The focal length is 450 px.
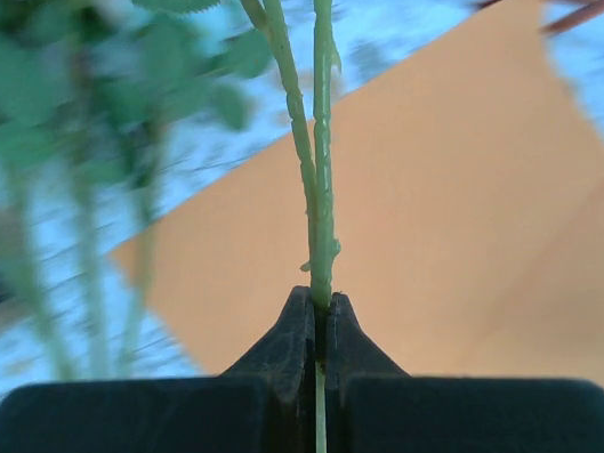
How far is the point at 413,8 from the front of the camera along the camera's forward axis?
1.584 feet

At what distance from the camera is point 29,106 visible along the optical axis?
0.922ft

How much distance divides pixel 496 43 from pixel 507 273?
27.2 cm

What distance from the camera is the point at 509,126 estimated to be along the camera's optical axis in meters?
0.521

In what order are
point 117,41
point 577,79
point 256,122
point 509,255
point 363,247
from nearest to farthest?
1. point 117,41
2. point 256,122
3. point 363,247
4. point 509,255
5. point 577,79

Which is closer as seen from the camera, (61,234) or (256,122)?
(61,234)

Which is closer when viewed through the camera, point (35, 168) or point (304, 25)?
point (35, 168)

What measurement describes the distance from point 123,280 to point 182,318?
0.052 metres

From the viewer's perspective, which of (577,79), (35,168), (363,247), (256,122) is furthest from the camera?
(577,79)

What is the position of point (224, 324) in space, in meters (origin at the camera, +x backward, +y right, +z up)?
(-0.361, -0.063, -0.080)

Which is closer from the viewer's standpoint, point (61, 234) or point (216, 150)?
point (61, 234)

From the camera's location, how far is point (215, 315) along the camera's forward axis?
1.180 feet

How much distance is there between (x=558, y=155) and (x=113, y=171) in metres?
0.512

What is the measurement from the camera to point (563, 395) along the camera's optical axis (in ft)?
0.103

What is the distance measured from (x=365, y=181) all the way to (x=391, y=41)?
6.12 inches

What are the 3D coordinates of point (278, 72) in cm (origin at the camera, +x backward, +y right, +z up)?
(-40.8, -2.1, 13.9)

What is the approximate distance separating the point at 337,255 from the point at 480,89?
0.270 meters

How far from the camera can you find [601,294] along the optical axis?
0.553 meters

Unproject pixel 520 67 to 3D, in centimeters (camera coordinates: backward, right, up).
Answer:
(-54.0, 26.6, 19.4)

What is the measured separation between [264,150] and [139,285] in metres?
0.153

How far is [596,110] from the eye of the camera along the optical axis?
594mm

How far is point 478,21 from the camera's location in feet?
1.706

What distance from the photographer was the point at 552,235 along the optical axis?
52.8 centimetres
